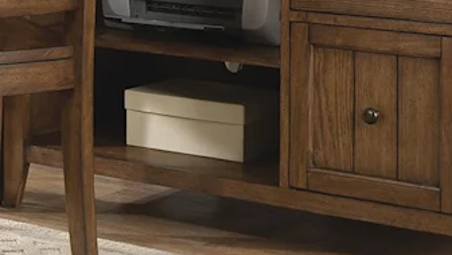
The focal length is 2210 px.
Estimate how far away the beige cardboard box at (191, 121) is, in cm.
452.8
